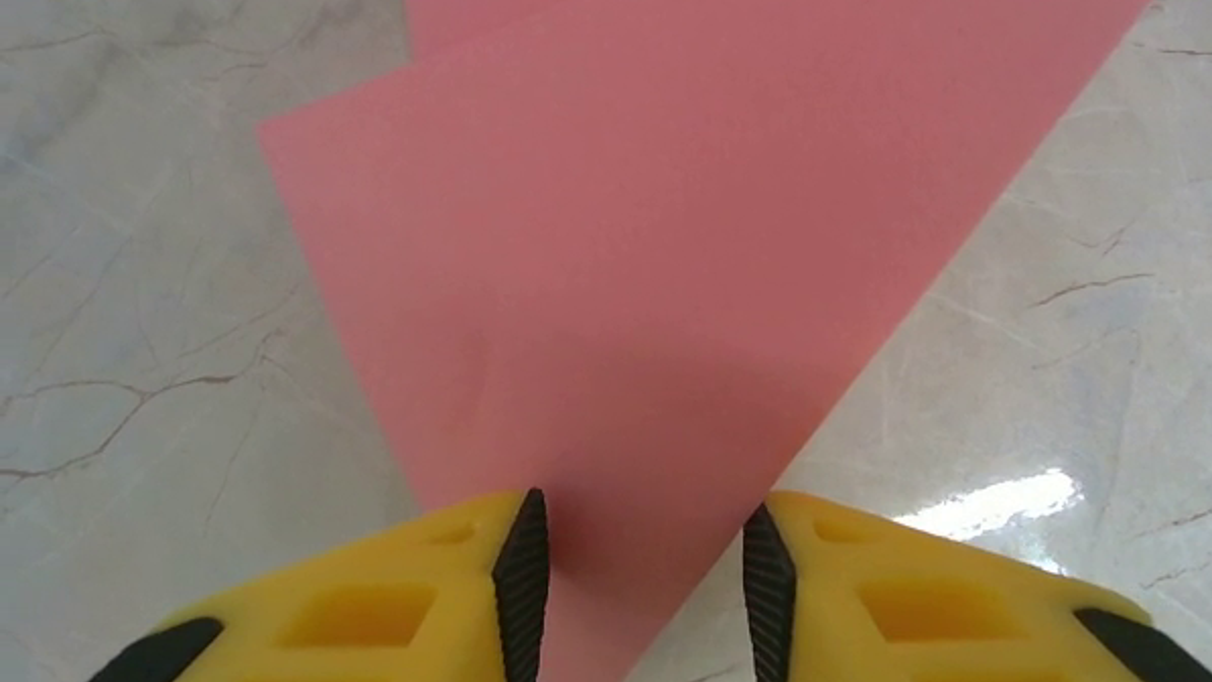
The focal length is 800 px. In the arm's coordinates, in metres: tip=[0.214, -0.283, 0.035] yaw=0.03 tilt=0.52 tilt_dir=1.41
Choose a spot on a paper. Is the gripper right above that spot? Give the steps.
Paper: pixel (620, 234)
Going straight down, the gripper lands at: (629, 491)
Offset right in the image ≈ -0.001 m
Offset up in the image ≈ 0.036 m
Image right, in the arm's axes = (cos(yaw), sin(yaw)) = (cos(0.03), sin(0.03)) = (1.000, 0.030)
Image up, in the arm's axes = (-sin(yaw), cos(yaw)) = (-0.030, 1.000)
Move = offset right * image right + offset up * image up = -0.001 * (1.000, 0.030) + 0.036 * (-0.030, 1.000) = (-0.002, 0.036) m
Goal = tip + move = (0.214, -0.283) + (-0.002, 0.036) = (0.212, -0.247) m
Distance to move = sqrt((-0.002)^2 + 0.036^2) = 0.036 m
Lined up (within 0.02 m)? 0.036 >= 0.02, so no
